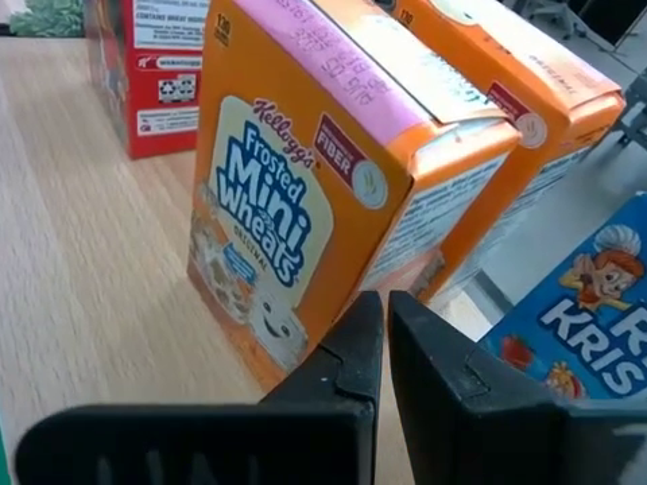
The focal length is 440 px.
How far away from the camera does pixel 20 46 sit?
0.259m

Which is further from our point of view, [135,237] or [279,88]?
[135,237]

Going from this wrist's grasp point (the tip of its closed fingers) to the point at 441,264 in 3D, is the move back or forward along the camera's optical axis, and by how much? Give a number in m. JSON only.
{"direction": "forward", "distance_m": 0.053}

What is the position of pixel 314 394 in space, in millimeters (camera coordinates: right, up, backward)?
(-1, -21, -61)

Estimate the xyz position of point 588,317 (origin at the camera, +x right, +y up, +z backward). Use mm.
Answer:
(72, -20, -114)

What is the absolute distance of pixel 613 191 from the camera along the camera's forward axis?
7.261 feet

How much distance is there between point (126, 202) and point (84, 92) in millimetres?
86

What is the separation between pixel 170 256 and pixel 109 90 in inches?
3.61

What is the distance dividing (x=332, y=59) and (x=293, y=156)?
2.4 cm

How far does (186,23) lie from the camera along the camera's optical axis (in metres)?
0.183

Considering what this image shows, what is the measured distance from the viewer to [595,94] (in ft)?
0.402

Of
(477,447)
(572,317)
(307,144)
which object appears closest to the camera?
(477,447)

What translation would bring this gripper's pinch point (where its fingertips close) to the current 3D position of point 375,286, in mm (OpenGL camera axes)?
(-4, 7, -7)

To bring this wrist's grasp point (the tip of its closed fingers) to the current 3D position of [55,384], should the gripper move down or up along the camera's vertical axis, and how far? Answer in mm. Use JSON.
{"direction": "down", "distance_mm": 30}

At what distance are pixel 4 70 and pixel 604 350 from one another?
302 mm

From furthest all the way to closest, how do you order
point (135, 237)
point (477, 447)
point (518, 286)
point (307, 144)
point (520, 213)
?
point (518, 286) > point (135, 237) > point (520, 213) > point (307, 144) > point (477, 447)

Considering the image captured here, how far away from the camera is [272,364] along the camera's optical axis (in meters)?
0.154

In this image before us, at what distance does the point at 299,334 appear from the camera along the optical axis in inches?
5.16

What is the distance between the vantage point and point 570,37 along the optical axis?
11.702 ft

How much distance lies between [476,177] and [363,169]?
29 mm

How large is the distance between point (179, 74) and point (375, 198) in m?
0.150

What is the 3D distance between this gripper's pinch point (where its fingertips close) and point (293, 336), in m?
0.039

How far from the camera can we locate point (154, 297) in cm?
18.2

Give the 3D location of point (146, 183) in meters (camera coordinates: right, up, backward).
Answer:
(-0.086, 0.028, -0.218)

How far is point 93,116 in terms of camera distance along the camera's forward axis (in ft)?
0.781

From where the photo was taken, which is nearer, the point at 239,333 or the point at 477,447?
the point at 477,447

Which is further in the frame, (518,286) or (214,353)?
(518,286)
